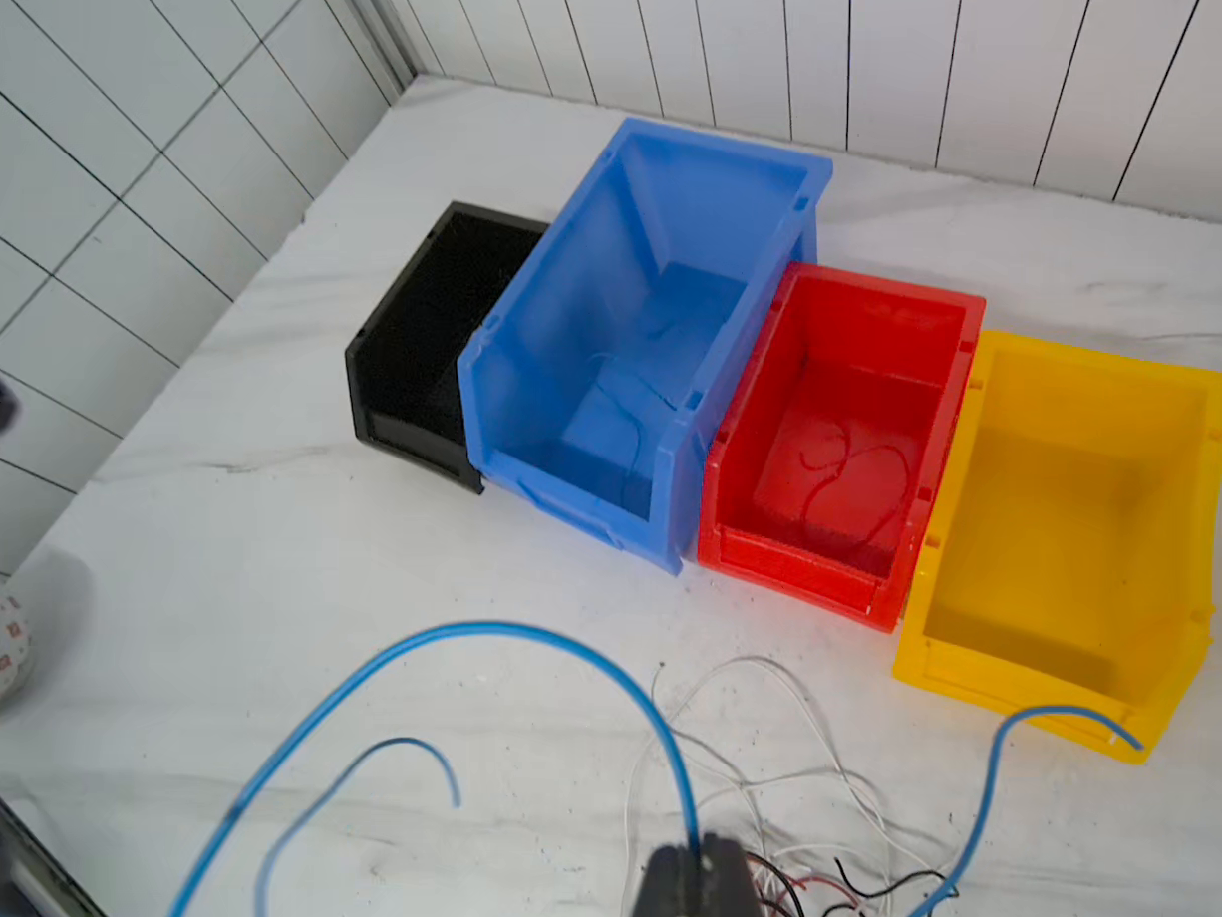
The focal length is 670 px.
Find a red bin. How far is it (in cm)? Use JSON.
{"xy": [837, 430], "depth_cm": 45.1}
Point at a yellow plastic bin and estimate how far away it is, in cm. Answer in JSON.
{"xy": [1064, 570], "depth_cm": 38.7}
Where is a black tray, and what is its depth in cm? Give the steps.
Position in the image: (406, 401)
Endpoints: (404, 458), (467, 204)
Size in the image = sqrt((467 - 404)**2 + (458 - 204)**2) = 262 px
True size ~ 18.6 cm
Depth = focal length * true size / size in the image = 670 * 18.6 / 262 = 47.6 cm
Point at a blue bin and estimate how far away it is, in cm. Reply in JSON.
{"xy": [598, 367], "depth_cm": 50.7}
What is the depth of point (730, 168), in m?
0.43
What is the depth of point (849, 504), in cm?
42.8
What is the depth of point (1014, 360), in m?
0.37
